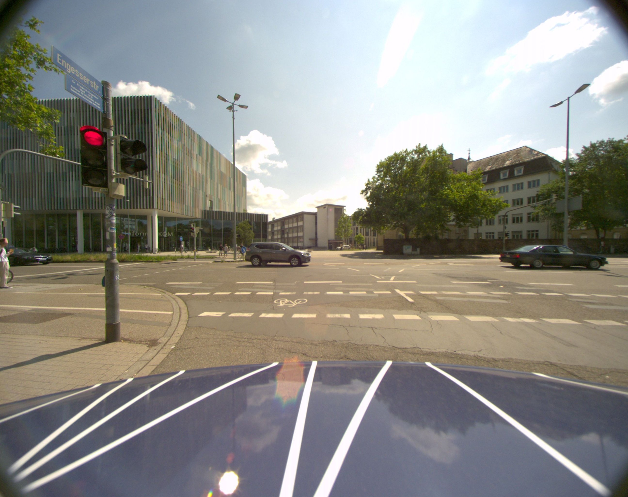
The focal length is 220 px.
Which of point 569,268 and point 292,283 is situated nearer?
point 292,283

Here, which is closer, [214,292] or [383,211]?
[214,292]

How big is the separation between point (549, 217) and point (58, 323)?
51.8 meters

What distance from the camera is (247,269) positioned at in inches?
568

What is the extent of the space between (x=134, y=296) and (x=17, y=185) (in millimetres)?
60720

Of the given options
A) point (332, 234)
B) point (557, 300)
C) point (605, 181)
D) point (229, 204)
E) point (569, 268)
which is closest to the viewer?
point (557, 300)

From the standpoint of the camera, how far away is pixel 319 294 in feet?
25.4

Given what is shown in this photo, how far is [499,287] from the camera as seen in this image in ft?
30.0

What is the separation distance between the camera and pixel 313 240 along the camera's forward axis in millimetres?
67840

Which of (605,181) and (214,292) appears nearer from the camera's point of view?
(214,292)

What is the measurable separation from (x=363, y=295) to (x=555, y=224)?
4562cm

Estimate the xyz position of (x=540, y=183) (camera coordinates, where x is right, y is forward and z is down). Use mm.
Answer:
(42974, 41993, -12861)

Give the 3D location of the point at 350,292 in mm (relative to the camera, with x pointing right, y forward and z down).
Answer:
(1273, 7857, 1476)

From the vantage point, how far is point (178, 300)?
682 cm

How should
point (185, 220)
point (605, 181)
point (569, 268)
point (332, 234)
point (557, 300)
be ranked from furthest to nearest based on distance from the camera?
1. point (332, 234)
2. point (185, 220)
3. point (605, 181)
4. point (569, 268)
5. point (557, 300)

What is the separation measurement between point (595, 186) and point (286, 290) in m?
48.4

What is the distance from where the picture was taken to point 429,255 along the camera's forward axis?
32742mm

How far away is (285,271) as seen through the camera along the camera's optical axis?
43.4 feet

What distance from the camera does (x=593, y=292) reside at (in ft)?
27.3

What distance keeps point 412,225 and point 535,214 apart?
30044 millimetres

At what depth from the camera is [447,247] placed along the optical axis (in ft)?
107

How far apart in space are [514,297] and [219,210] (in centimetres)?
5851

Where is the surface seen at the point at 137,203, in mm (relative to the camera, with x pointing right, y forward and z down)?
(-31997, 39619, -8561)
